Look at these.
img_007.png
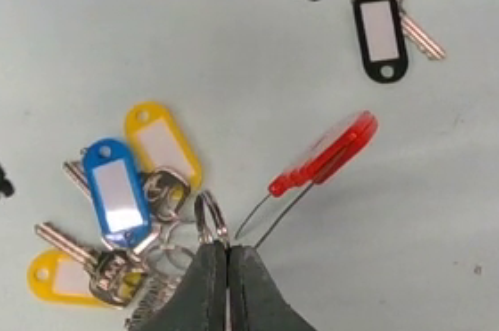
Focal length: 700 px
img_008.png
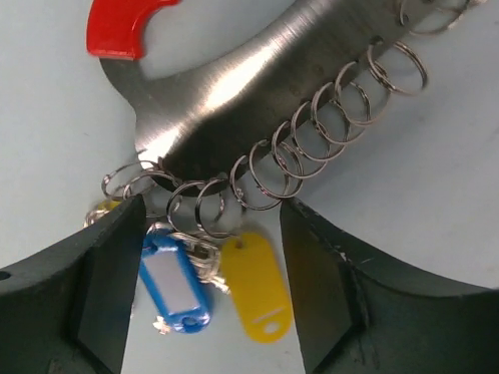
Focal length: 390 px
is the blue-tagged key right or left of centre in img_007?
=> Left
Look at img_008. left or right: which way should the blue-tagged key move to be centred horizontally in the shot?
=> Right
